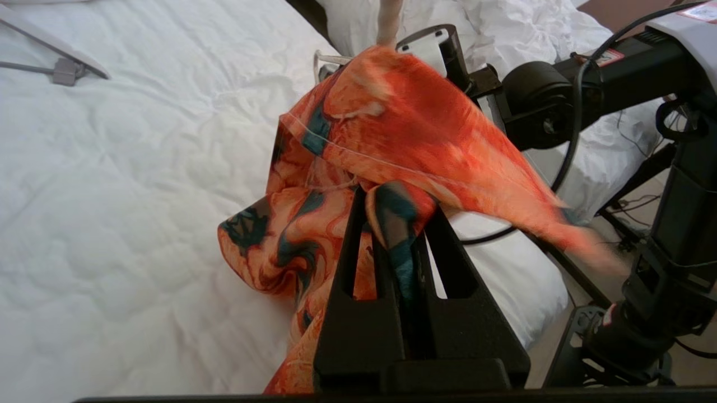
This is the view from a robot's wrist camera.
The surface at (44,219) is less than 110 cm from camera, true?
Answer: yes
If I'm looking through this camera, how far away is the surface at (154,262), in cm?
Answer: 46.3
What's the range from the camera to the surface at (617,178), in cm?
Answer: 109.6
